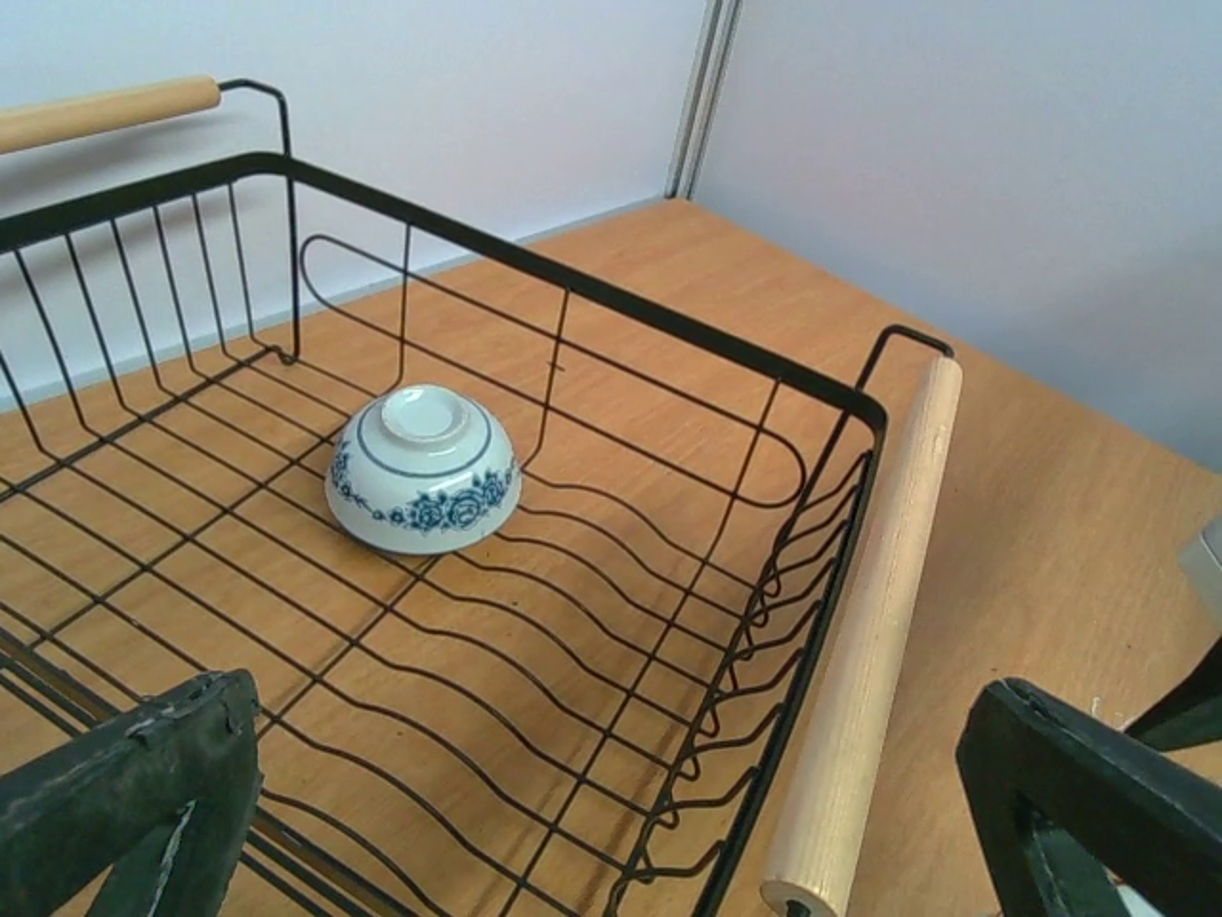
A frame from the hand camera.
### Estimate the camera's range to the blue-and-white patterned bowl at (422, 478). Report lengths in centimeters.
42.0 centimeters.

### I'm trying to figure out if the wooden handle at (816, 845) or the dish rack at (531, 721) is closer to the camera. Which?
The wooden handle.

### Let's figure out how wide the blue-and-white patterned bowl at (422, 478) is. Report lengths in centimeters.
11.1 centimeters.

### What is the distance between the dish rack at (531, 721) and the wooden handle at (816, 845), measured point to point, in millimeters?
234 millimeters.

